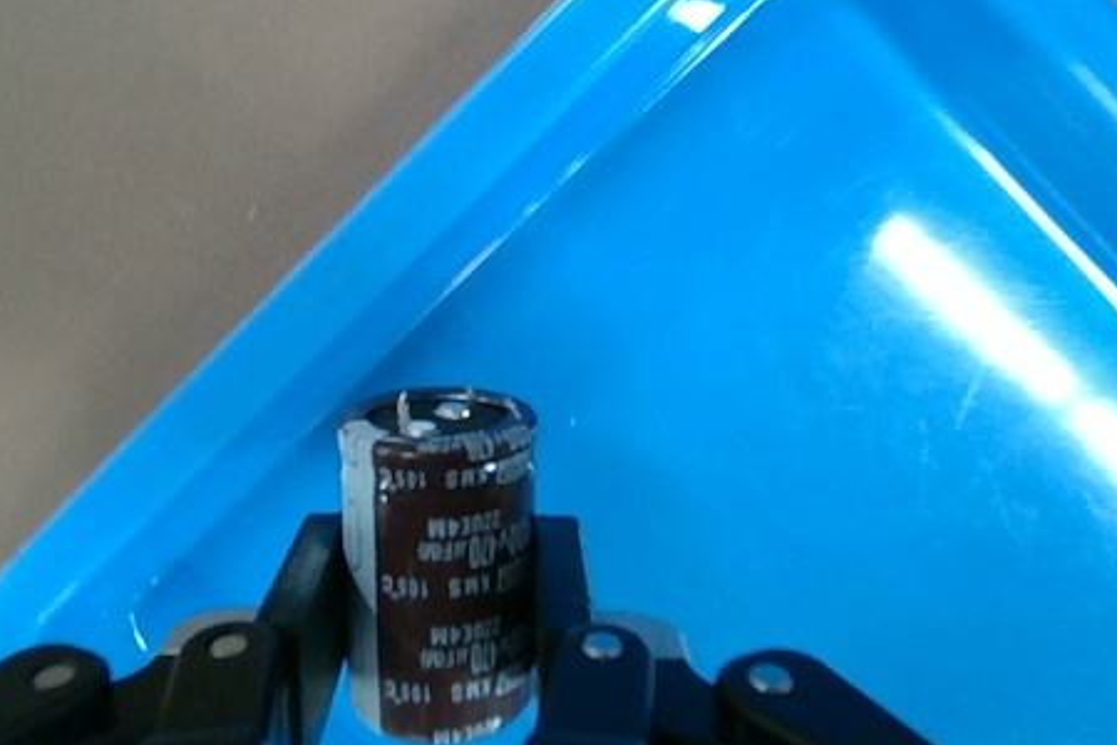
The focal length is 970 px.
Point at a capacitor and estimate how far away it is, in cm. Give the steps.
Pixel: (438, 460)
Endpoints: (436, 388), (436, 743)
Size in the image = 743 - 388 = 355 px
Physical size: about 5.2 cm
Distance = focal length * physical size / size in the image = 970 * 5.2 / 355 = 14.2 cm
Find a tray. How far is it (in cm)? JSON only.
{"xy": [865, 257], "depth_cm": 19.4}
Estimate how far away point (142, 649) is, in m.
0.223
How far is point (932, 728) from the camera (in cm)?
20.8
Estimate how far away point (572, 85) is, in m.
0.164
